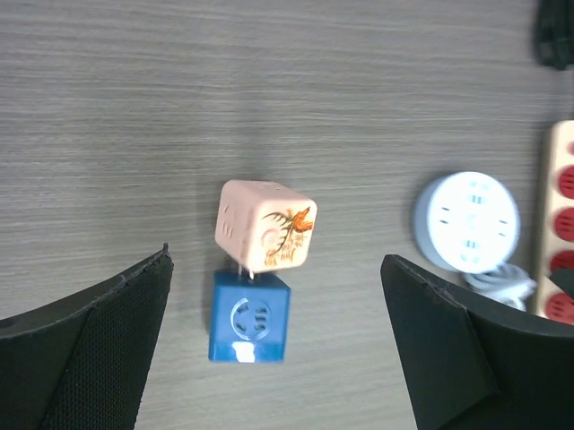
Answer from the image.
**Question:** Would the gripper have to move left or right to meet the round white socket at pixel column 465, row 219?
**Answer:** right

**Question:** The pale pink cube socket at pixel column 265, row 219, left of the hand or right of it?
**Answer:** left

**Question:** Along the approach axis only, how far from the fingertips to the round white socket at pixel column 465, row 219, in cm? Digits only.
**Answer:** 13.3

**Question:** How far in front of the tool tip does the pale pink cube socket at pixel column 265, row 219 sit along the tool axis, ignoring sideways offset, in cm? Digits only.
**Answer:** 6.7

